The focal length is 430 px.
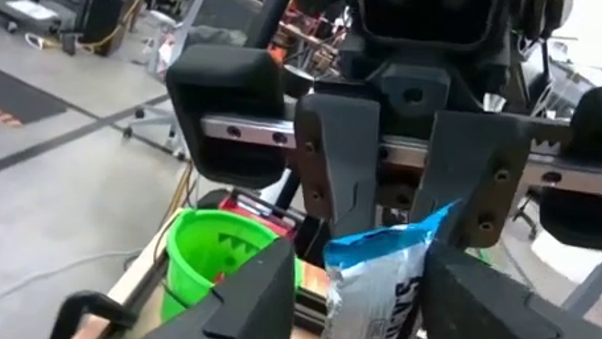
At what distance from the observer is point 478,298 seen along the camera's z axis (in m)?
0.070

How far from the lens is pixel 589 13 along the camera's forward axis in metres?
2.938

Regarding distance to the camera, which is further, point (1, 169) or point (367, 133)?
point (1, 169)

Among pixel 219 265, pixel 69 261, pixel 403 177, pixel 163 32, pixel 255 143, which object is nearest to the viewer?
pixel 403 177

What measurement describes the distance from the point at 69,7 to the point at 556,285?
531.9 cm

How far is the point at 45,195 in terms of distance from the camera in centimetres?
200.5

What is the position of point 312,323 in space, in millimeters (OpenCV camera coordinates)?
(17, 235, 644)

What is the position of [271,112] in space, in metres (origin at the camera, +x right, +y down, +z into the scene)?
(-0.012, -0.023, 0.178)

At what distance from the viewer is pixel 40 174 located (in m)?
2.115

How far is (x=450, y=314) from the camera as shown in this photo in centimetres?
8.0

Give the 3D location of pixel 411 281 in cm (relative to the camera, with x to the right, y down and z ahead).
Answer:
(2.5, 2.6, 9.5)

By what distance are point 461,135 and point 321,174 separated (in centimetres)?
5.1

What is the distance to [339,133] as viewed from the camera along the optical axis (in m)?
0.141

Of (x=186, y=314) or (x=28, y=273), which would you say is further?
(x=28, y=273)

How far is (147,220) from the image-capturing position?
2.156 m

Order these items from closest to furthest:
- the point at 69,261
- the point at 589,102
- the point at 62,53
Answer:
the point at 589,102 → the point at 69,261 → the point at 62,53

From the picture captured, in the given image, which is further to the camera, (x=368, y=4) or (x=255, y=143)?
(x=255, y=143)

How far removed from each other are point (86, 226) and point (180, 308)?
1674 millimetres

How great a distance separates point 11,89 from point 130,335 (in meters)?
2.829

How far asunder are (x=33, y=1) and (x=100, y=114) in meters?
1.935

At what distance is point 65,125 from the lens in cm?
263.8

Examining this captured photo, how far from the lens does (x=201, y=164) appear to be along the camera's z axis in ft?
0.632

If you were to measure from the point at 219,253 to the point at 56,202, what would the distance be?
1723mm
